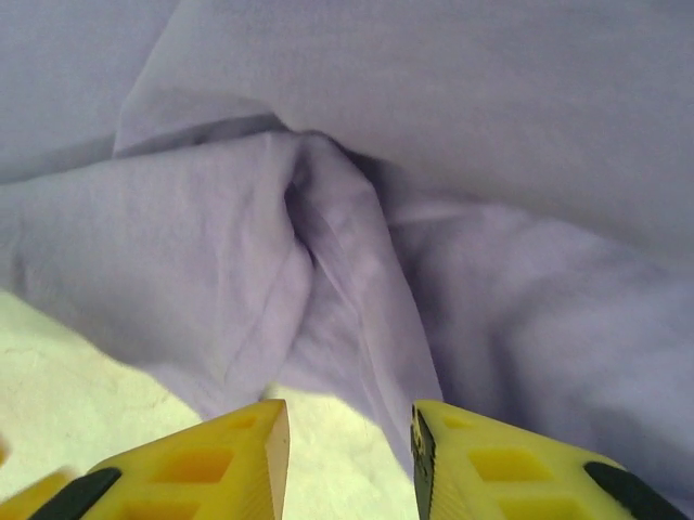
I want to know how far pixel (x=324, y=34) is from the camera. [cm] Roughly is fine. Roughly 14 cm.
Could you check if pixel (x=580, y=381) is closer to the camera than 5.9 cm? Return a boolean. False
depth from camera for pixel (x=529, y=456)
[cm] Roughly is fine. Roughly 7 cm.
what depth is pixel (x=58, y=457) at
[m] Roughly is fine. Roughly 0.27 m.
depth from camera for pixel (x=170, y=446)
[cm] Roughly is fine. Roughly 7 cm.
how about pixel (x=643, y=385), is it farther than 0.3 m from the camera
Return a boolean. False
